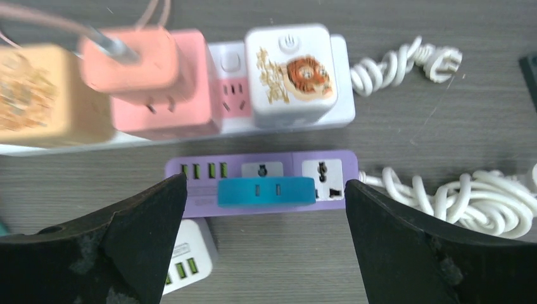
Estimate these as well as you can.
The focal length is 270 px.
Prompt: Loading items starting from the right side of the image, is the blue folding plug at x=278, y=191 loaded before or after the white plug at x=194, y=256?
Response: before

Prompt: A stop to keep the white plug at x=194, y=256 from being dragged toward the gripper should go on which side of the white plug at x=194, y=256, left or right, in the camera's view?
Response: right

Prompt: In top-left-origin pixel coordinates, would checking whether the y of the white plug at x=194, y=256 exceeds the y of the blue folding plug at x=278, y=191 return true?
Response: yes

